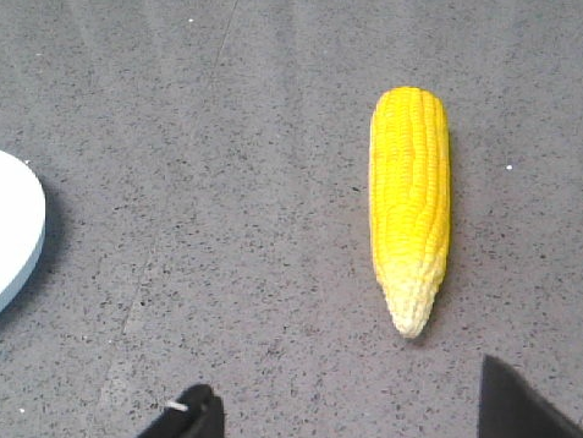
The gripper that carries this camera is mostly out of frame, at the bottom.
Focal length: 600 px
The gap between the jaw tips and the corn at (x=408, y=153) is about 25.4 centimeters.
